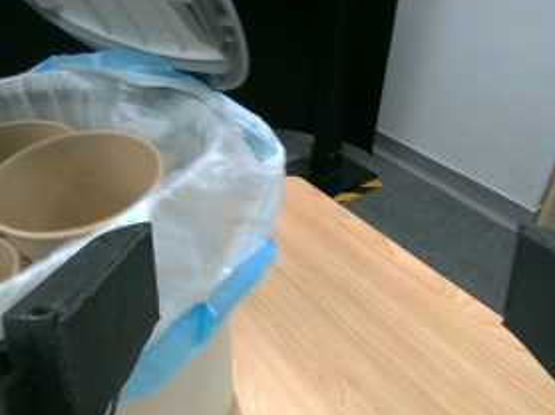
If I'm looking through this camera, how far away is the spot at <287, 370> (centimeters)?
Estimated at 37.8 cm.
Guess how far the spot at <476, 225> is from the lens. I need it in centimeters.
Somewhere near 147.8 cm.
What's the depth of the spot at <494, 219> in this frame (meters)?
Its depth is about 1.503 m.
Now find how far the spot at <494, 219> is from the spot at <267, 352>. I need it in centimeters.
approx 135.9 cm
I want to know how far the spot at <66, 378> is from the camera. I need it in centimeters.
6.4 cm.
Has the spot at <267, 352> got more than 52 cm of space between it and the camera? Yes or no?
No
